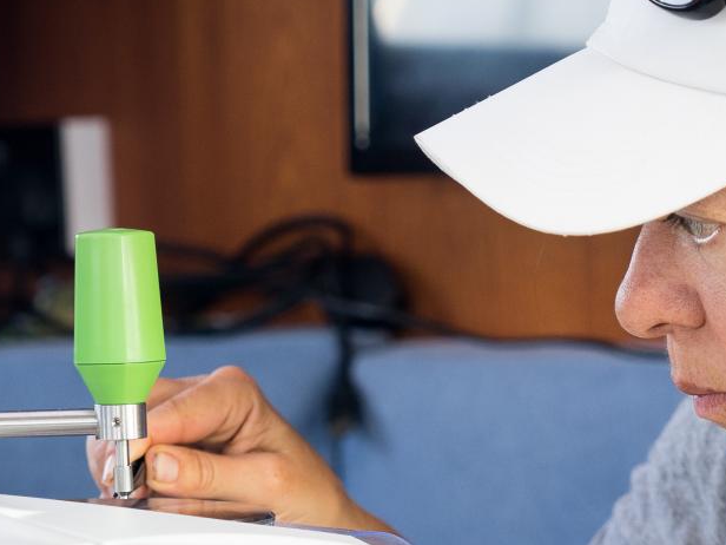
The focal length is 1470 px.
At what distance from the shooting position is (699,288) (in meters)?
0.79

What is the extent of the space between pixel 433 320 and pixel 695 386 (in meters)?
1.08

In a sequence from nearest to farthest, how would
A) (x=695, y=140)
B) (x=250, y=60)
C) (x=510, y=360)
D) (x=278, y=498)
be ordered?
(x=695, y=140), (x=278, y=498), (x=510, y=360), (x=250, y=60)

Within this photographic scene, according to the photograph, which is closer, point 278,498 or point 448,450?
point 278,498

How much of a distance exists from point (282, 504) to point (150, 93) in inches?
47.0

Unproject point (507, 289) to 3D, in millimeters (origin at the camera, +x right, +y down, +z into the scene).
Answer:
(183, 22, 1863)

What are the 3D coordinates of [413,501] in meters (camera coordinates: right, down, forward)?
(0.06, 0.27, 1.71)

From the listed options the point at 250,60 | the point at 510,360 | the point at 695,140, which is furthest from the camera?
the point at 250,60

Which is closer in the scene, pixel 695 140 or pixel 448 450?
pixel 695 140

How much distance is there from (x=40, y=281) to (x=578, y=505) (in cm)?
83

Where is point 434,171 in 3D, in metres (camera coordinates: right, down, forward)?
(0.09, -0.13, 1.88)

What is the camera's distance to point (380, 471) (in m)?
1.73

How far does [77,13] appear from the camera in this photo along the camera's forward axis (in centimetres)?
211

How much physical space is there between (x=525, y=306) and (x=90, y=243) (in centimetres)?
125

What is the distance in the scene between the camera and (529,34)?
1.83 m

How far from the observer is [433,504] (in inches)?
67.1

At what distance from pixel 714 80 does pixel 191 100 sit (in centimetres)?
139

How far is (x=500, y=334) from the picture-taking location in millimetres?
1865

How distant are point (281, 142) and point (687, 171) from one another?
1.33 meters

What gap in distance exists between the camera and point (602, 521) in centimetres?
162

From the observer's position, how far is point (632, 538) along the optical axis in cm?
112

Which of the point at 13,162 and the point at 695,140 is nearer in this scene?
the point at 695,140

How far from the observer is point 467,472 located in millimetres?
1690
